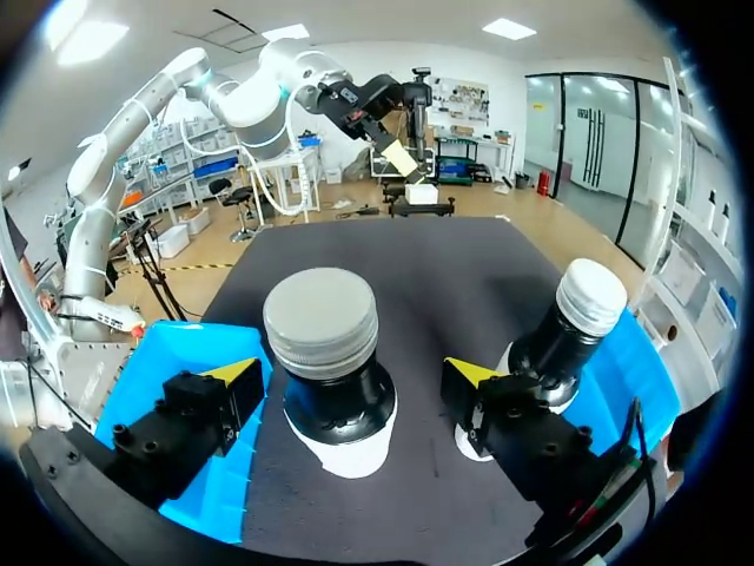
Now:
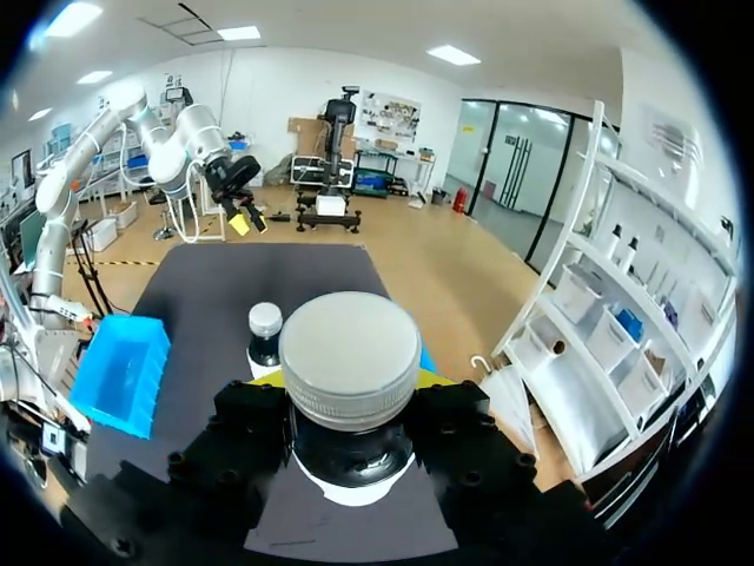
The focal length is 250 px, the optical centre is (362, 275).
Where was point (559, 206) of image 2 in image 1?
[641, 181]
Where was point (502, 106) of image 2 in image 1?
[566, 79]
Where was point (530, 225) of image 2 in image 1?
[613, 205]
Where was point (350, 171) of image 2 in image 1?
[432, 159]
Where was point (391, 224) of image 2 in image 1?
[484, 211]
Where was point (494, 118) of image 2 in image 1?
[561, 92]
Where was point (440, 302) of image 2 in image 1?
hidden
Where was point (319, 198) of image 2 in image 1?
[409, 187]
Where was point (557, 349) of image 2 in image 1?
[671, 335]
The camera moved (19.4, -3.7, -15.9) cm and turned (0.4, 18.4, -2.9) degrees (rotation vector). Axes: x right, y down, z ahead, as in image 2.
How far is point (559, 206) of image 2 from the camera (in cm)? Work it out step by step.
Match in image 1: (641, 181)
Lens distortion: too large to triangulate
Depth: about 236.8 cm
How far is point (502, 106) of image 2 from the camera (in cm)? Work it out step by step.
Match in image 1: (566, 79)
Lens distortion: too large to triangulate
Depth: about 289.3 cm
